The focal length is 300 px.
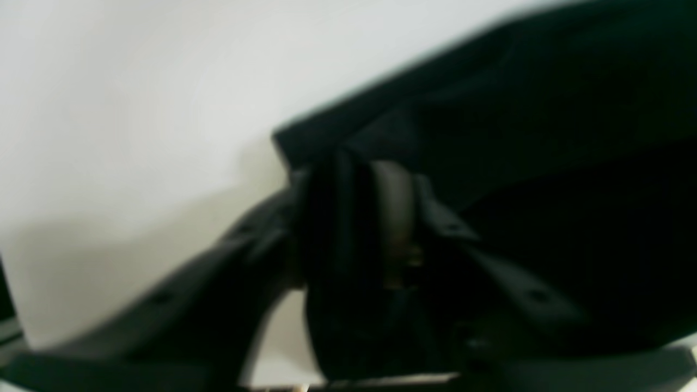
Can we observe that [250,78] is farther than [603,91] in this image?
Yes

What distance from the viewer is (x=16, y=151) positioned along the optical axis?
21.7cm

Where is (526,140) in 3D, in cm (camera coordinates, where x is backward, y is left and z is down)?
(-12.5, -7.3, -2.5)

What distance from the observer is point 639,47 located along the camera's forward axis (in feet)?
0.37

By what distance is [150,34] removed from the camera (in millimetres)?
180

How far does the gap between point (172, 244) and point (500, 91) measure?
0.20 metres

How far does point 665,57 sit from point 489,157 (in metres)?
0.07

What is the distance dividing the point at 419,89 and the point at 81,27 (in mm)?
228

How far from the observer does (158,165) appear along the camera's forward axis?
7.34 inches

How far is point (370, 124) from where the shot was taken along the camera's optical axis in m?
0.14

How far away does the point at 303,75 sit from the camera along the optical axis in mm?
159

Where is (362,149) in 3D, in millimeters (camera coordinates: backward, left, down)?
(-137, -4, -23)

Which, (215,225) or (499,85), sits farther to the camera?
(215,225)

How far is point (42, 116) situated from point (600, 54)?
33.4 cm

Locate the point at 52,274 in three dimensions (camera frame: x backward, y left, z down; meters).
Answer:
(-0.217, 0.226, 0.056)

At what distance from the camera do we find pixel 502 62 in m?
0.12

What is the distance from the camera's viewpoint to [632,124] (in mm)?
117

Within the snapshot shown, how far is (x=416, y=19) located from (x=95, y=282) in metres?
0.27

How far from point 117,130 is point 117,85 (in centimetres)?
2.9

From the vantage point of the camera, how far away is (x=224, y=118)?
173mm

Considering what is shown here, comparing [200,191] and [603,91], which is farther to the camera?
[200,191]
